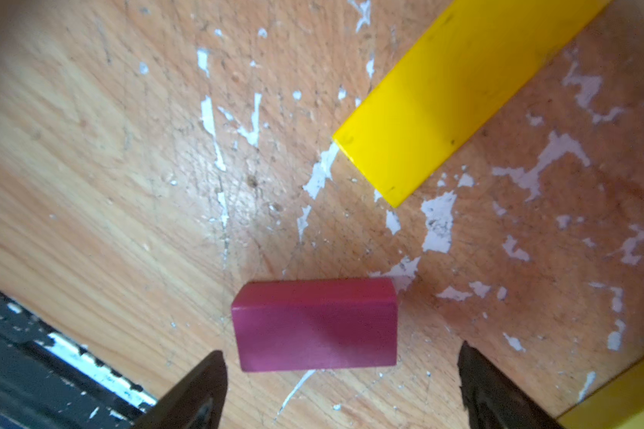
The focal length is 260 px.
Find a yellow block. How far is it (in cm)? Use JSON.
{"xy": [498, 34], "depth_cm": 7.0}
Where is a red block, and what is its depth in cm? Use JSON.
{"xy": [321, 323], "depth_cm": 9.3}
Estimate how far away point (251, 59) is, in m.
0.084
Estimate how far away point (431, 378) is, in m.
0.119
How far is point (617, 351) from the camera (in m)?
0.114
